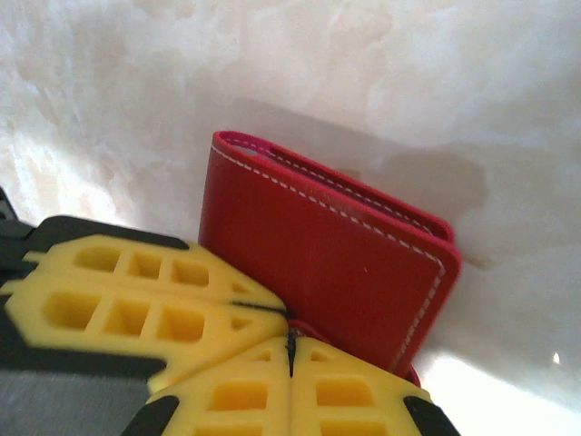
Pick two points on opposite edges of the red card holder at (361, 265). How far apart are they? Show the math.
Actual span: about 3.9 cm
Edges: (288, 308), (348, 178)
Apparent span = sqrt((348 - 288)^2 + (308 - 178)^2) = 143 px
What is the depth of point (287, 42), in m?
0.10
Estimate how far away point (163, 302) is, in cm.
8.5
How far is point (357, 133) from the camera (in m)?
0.10
